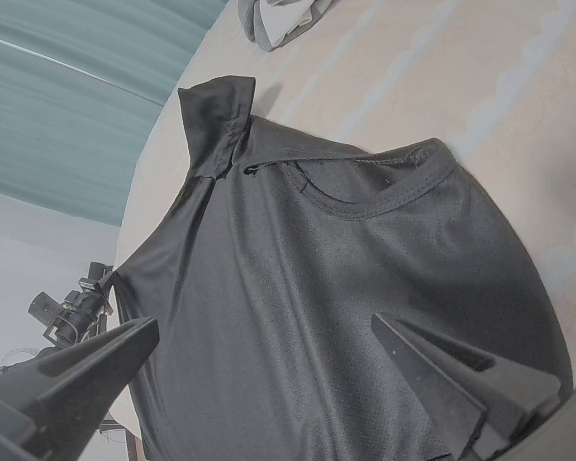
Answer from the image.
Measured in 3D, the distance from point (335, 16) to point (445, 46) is 15.0 centimetres.
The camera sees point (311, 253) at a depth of 16.3 centimetres.
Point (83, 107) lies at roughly 110.6 centimetres from the camera.
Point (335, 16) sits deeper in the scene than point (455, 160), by 9.2 centimetres.
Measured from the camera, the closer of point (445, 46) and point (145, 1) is point (445, 46).
